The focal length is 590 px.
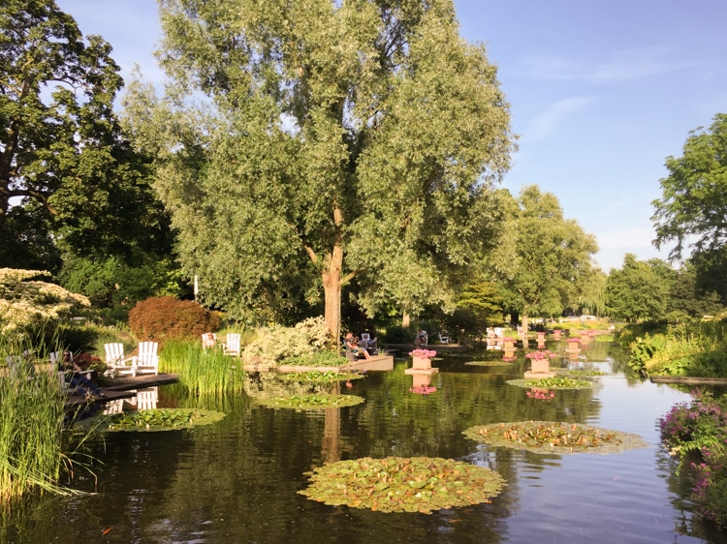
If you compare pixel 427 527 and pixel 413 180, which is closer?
pixel 427 527

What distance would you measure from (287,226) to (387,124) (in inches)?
213

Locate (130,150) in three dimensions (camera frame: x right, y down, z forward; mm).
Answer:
(-13584, -7089, 34594)

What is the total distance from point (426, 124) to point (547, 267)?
36258mm

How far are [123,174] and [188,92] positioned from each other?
9640 mm

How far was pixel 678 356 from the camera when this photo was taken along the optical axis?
76.4 feet

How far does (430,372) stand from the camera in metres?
22.4

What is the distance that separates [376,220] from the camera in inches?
862

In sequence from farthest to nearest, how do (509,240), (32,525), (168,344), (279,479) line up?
(509,240)
(168,344)
(279,479)
(32,525)

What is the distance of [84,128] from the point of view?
101 feet

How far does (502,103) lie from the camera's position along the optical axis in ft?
87.1

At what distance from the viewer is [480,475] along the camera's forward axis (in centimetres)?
831

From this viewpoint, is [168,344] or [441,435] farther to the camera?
[168,344]

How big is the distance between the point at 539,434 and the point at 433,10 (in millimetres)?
19348

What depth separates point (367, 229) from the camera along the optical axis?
21469mm

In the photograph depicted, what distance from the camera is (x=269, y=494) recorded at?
7.59m

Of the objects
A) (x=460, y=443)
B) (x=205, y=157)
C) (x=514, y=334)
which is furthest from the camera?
(x=514, y=334)

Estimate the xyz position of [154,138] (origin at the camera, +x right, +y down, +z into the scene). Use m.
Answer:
(-8.53, -5.44, 24.25)

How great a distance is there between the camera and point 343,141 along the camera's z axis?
24.4m

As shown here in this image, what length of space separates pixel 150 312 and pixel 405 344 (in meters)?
17.8

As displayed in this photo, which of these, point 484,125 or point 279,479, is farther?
point 484,125

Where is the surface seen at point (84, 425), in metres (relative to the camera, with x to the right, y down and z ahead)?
(-5.30, 2.92, 11.30)

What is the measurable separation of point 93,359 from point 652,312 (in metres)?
63.2
